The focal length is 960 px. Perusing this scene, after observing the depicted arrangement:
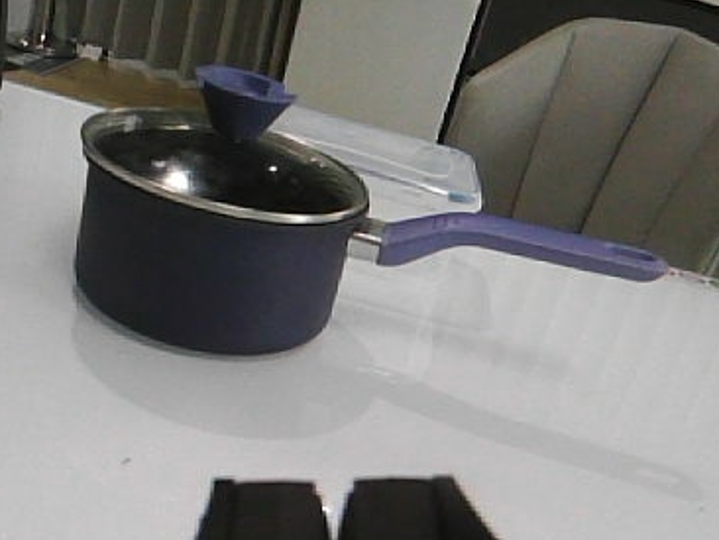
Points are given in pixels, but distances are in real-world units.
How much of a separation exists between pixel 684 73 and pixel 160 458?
134.6 cm

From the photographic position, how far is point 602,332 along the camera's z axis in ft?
2.398

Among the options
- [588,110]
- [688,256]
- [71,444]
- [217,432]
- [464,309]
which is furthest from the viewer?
[588,110]

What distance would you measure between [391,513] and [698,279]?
87.1cm

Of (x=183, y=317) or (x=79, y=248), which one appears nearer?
(x=183, y=317)

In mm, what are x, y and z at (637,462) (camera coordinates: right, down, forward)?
(159, 110, 562)

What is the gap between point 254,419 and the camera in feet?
1.616

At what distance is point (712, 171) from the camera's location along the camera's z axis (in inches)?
58.22

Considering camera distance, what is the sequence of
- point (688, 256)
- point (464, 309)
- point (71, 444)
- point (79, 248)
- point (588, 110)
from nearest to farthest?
1. point (71, 444)
2. point (79, 248)
3. point (464, 309)
4. point (688, 256)
5. point (588, 110)

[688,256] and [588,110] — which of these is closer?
[688,256]

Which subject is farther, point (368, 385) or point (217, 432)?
point (368, 385)

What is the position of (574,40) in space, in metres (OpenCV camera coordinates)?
(0.354, -0.379, 1.630)

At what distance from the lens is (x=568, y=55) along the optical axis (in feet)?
5.341

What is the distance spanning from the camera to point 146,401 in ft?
1.578

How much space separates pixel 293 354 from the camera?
1.858 ft

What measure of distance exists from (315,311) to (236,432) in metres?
0.112

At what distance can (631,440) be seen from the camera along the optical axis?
584 mm

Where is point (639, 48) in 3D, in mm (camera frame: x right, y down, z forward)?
(455, -361, 1615)

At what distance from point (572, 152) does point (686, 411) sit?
105.0cm

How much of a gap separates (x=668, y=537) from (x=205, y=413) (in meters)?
0.243

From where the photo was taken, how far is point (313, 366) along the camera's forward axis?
560mm

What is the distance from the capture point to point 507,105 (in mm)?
1612

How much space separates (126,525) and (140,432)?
0.068 metres
